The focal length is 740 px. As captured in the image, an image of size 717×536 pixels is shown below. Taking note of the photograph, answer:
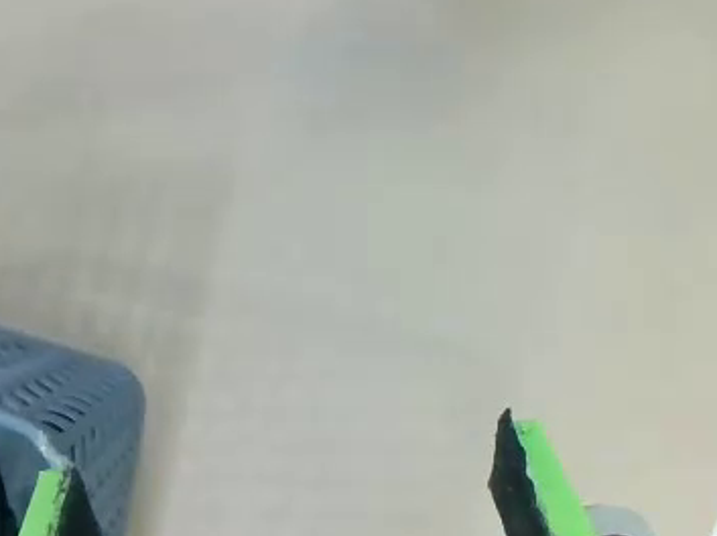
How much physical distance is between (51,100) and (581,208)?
0.255 metres

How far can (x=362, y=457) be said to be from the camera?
339 mm

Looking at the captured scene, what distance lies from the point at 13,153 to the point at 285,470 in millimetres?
202

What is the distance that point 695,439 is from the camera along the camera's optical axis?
340mm

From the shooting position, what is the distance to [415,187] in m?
0.330

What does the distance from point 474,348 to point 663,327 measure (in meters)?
0.094

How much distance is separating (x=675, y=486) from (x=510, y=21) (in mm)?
242

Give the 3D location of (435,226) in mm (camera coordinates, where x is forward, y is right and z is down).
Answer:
(331, 35, -19)

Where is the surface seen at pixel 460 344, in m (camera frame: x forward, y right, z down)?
(0.335, 0.047, 0.035)

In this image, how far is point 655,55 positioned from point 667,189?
0.064 meters

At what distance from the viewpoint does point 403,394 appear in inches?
13.27

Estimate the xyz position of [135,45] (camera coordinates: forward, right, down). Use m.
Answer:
(0.324, -0.103, -0.105)

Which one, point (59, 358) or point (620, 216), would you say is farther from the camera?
point (620, 216)

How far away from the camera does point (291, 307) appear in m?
0.334

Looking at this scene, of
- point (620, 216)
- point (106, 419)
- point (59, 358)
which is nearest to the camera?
point (106, 419)

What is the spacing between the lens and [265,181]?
0.329m

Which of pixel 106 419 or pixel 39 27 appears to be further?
pixel 39 27

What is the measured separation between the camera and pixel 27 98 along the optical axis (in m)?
0.325

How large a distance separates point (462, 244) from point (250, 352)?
108 millimetres

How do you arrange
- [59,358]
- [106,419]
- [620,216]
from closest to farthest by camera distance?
[106,419], [59,358], [620,216]

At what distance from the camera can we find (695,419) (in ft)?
1.113

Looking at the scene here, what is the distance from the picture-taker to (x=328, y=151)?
0.328m

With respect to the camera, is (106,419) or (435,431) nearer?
(106,419)
